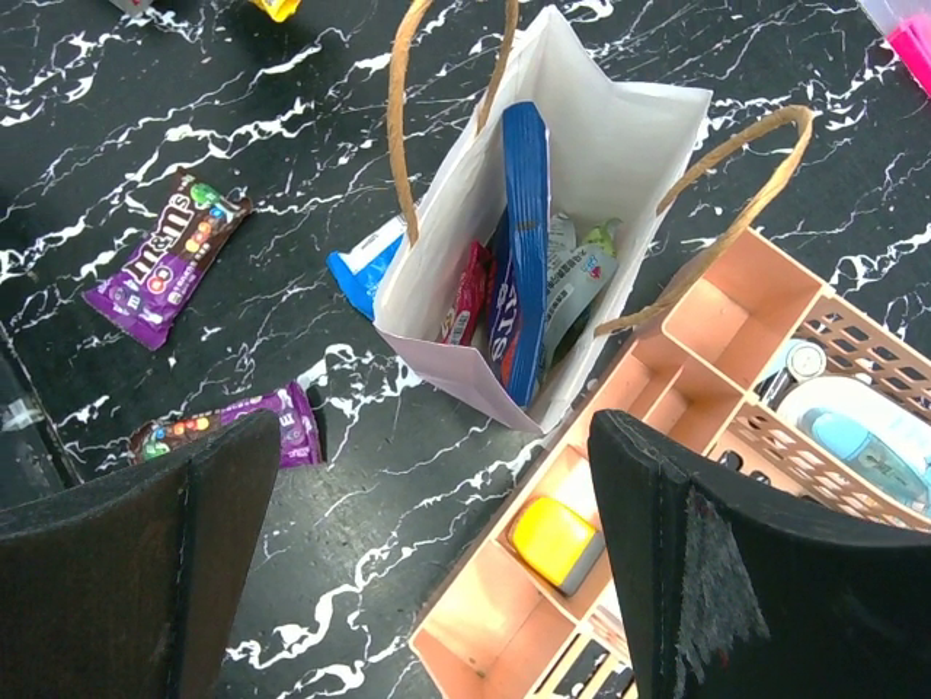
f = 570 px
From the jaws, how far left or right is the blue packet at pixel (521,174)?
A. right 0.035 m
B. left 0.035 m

A. right 0.035 m

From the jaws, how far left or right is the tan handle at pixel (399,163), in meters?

Left 0.011 m.

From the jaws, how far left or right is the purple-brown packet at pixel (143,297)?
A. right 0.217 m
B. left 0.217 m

B. left 0.217 m

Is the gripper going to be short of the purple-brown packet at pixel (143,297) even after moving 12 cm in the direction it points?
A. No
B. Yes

B. Yes

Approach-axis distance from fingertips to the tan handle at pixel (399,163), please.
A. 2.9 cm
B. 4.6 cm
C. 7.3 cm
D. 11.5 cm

C. 7.3 cm

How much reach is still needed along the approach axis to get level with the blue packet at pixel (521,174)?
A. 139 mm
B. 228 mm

A. 139 mm

